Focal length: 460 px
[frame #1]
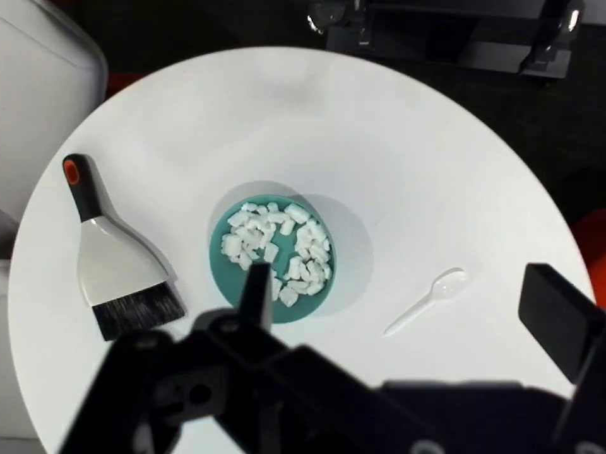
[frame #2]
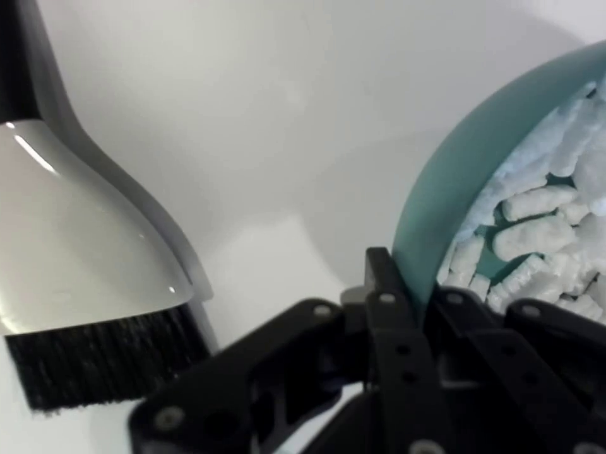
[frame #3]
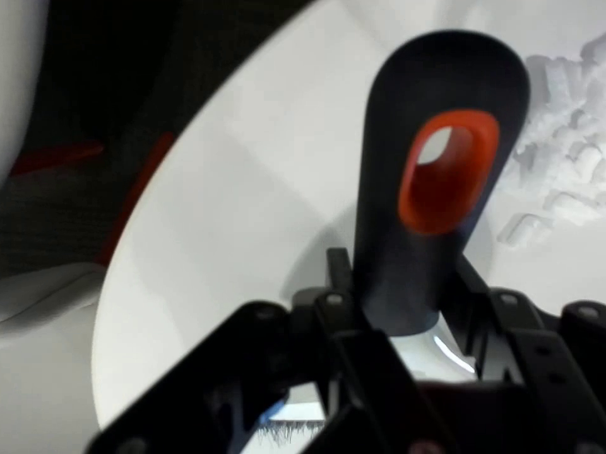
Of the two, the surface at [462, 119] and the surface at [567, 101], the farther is the surface at [567, 101].
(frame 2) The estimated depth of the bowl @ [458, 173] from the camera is 124 mm.
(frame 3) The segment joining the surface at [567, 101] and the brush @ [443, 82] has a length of 240 mm.
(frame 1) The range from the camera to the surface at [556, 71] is 1213 mm.
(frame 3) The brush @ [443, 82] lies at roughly 92 mm from the camera.
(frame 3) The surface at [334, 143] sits 297 mm from the camera.
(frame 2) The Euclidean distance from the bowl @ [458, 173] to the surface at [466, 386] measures 55 mm.
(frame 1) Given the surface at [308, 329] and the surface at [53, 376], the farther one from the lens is the surface at [53, 376].
